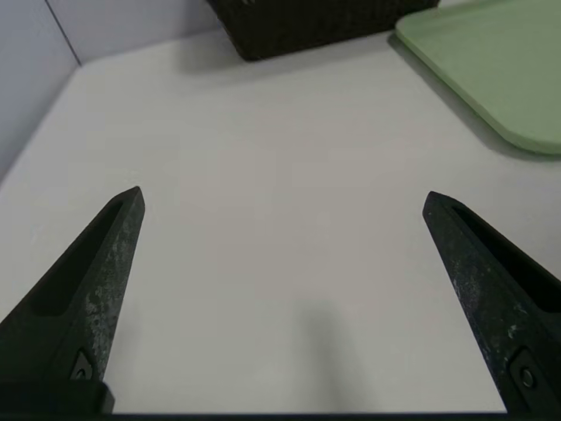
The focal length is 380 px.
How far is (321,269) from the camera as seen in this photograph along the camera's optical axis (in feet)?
0.718

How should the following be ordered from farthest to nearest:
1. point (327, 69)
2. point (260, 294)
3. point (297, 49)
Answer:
point (297, 49) > point (327, 69) > point (260, 294)

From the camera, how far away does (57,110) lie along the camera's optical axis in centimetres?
45.0

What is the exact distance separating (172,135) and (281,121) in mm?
106

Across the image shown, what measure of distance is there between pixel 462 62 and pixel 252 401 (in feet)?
1.131

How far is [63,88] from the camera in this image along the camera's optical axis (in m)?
0.519

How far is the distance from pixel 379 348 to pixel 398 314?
2.1cm

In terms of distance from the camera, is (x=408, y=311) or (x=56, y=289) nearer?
(x=56, y=289)

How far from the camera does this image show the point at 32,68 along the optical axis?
18.05 inches

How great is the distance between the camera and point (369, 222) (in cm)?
23.9

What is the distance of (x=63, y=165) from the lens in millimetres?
352

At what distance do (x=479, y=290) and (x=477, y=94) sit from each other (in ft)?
0.898

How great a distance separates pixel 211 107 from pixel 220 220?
0.170 metres

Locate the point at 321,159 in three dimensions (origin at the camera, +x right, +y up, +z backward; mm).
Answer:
(30, 39, -292)

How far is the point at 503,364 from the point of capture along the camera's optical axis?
8.7cm

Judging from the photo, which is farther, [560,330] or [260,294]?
[260,294]

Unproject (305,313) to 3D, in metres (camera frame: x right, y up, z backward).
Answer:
(0.013, -0.054, -0.200)

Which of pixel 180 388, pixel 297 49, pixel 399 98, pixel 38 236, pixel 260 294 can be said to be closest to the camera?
pixel 180 388

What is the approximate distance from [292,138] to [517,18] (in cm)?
28.5

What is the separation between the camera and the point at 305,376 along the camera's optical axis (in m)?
0.176

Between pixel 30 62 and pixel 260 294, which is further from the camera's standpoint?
pixel 30 62

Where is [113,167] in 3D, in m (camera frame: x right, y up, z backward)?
(-0.153, 0.039, -0.333)

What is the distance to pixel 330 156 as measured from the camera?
29.3cm
